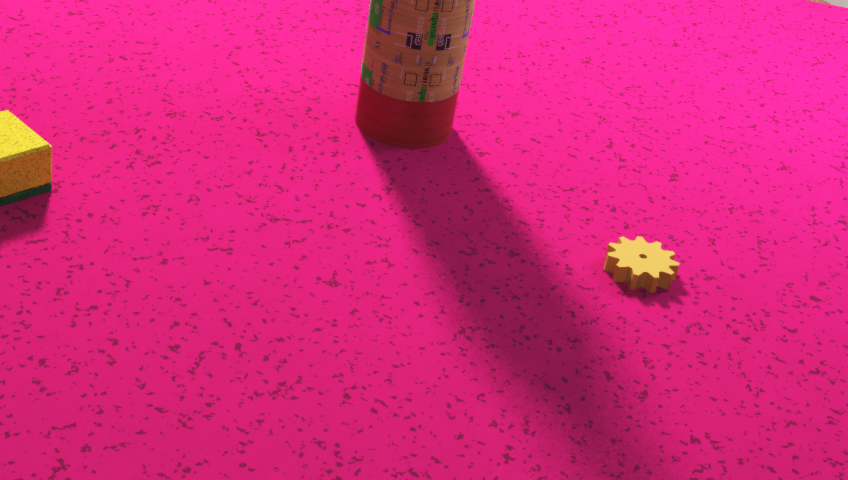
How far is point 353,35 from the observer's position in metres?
1.222

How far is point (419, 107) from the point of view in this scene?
105.4cm

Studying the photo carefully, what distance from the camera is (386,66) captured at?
104.1 centimetres

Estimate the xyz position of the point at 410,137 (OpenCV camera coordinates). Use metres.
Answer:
(-0.010, -0.077, 1.067)

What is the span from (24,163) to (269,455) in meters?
0.288

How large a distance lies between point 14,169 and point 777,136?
24.23 inches

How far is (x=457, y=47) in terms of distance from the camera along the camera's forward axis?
1041 millimetres

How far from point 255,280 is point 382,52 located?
0.225 m

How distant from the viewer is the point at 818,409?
874mm

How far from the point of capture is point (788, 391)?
0.885 metres

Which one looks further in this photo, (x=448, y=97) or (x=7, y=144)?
(x=448, y=97)

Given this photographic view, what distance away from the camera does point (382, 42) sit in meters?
1.035

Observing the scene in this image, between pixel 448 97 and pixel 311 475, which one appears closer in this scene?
pixel 311 475

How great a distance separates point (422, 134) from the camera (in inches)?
42.04

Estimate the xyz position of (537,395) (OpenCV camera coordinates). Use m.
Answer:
(0.068, 0.093, 0.846)

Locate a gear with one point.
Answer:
(641, 264)

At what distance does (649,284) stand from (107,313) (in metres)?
0.356

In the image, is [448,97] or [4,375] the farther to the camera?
[448,97]
